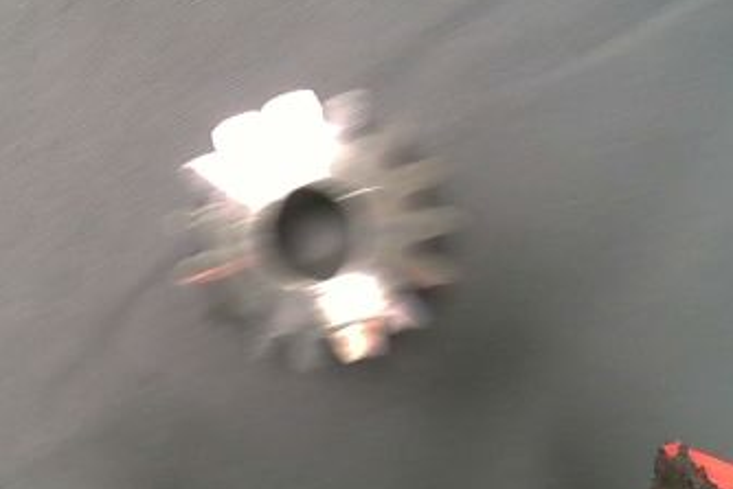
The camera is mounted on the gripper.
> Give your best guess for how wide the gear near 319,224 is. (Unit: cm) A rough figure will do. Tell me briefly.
The gear near 319,224 has a width of 5 cm.
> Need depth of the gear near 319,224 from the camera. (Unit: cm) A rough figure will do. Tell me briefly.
The distance between the lens and the gear near 319,224 is 15 cm.
